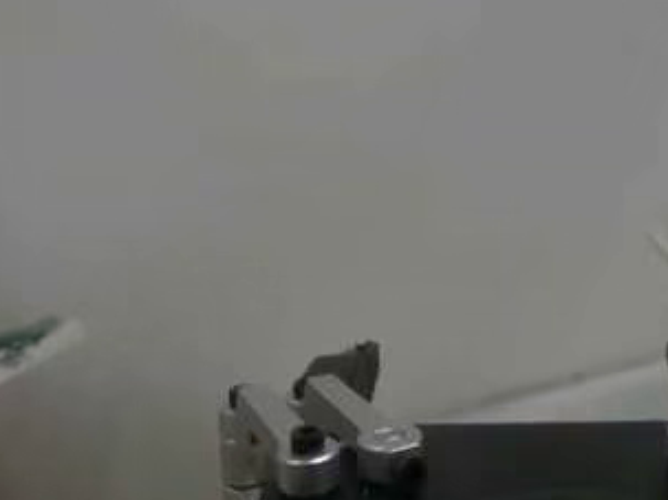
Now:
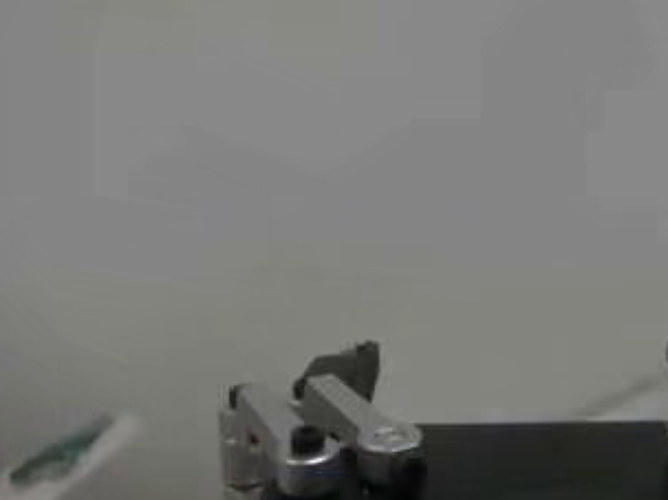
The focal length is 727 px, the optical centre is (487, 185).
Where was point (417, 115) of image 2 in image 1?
[410, 80]
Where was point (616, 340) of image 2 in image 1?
[561, 329]
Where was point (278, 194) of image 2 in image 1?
[262, 133]
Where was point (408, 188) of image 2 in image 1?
[389, 149]
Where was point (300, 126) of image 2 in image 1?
[295, 70]
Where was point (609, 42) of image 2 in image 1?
[606, 45]
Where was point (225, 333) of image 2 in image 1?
[186, 258]
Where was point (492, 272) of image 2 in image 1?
[456, 244]
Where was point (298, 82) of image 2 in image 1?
[300, 27]
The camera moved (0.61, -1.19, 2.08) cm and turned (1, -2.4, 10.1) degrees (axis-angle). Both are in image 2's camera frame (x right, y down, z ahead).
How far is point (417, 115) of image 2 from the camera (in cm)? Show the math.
Match in image 1: (410, 80)
Lens distortion: small
Without the rotation = (410, 80) rotated by (-1, 2.4, -10.1) degrees = (425, 106)
Disparity in y = 106 − 115 = -9 px, too small to triangulate
Estimated depth ≈ 71.9 cm
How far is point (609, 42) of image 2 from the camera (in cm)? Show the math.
Match in image 1: (606, 45)
Lens distortion: small
Without the rotation = (606, 45) rotated by (-1, 2.4, -10.1) degrees = (611, 36)
Disparity in y = 36 − 42 = -6 px, too small to triangulate
Estimated depth ≈ 70.8 cm
